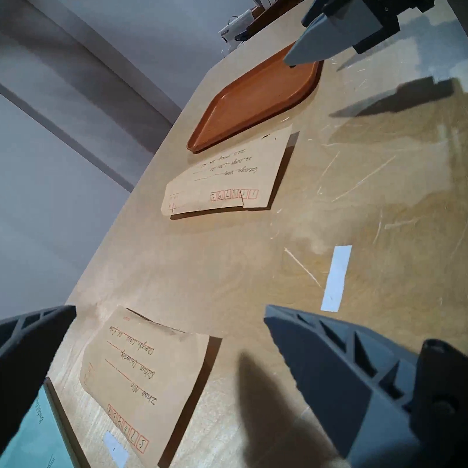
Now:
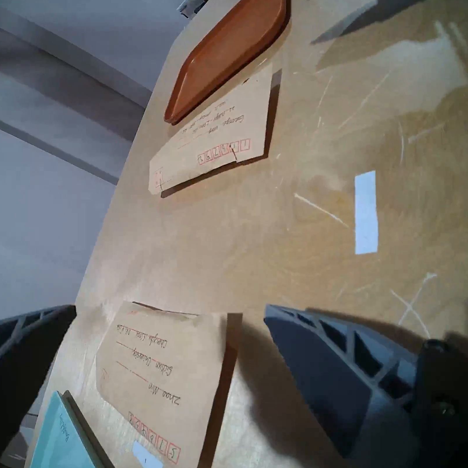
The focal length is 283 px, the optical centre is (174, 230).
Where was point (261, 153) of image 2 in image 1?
[265, 205]
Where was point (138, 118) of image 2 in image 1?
[160, 131]
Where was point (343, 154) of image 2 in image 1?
[331, 224]
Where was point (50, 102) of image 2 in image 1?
[80, 96]
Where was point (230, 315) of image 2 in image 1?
[211, 338]
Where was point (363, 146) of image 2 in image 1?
[348, 222]
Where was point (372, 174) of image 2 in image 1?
[349, 247]
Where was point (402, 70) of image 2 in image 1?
[397, 163]
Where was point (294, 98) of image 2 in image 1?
[303, 162]
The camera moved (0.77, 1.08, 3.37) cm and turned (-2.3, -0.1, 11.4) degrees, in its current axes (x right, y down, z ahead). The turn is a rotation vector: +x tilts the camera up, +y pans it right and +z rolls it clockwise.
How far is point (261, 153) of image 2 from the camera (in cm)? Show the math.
Match in image 1: (265, 205)
Lens distortion: small
Without the rotation = (265, 205) rotated by (2.3, 0.1, -11.4) degrees = (258, 176)
Shift in y = 176 - 153 = 23 px
Pixels from centre = 176 - 230 = -54 px
Depth = (focal length · move down - pixels from centre · move ahead) / shift = (283 · 1.08 - (-54) · 3.37) / 23 = (305.64 - (-181.98)) / 23 = 487.62 / 23 = 21.2 cm
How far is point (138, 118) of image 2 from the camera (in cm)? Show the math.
Match in image 1: (160, 131)
Lens distortion: small
Without the rotation = (160, 131) rotated by (2.3, 0.1, -11.4) degrees = (140, 123)
Shift in y = 123 - 118 = 5 px, too small to triangulate
Estimated depth ≈ 206.3 cm
